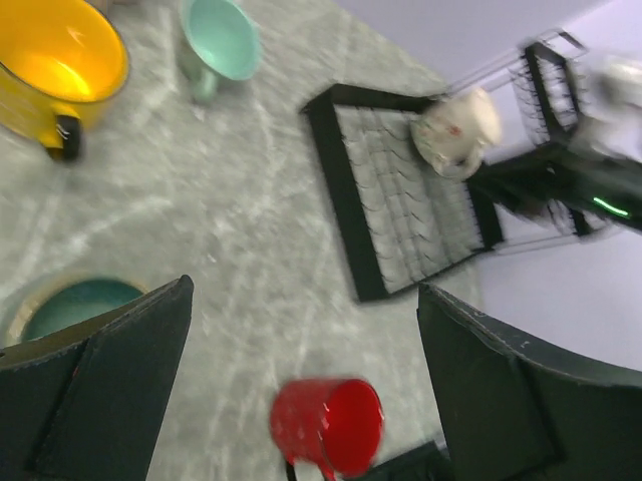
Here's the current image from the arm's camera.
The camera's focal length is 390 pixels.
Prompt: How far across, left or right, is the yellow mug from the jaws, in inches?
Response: Estimate: 8.1 inches left.

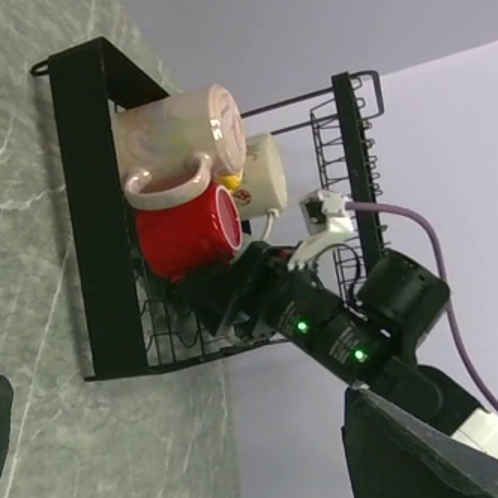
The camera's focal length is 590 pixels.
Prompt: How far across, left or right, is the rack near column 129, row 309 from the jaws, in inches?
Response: Estimate: 2.1 inches left.

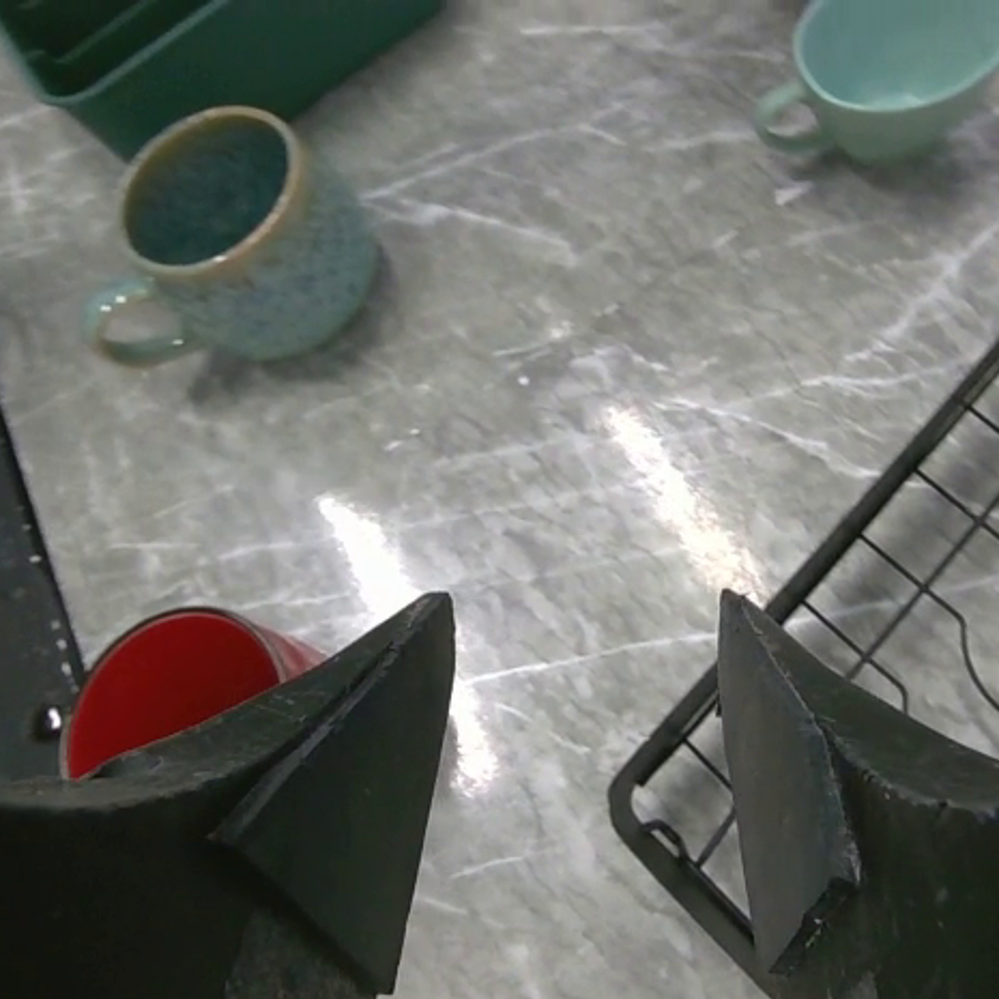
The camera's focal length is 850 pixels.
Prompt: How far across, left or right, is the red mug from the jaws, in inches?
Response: Estimate: 6.4 inches left.

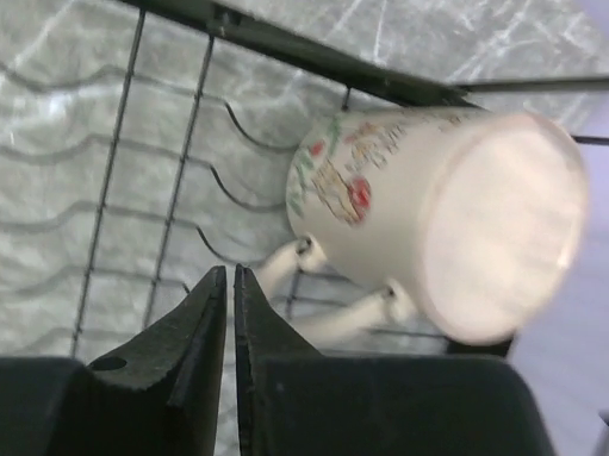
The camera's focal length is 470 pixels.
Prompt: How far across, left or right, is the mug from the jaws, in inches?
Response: Estimate: 3.4 inches right.

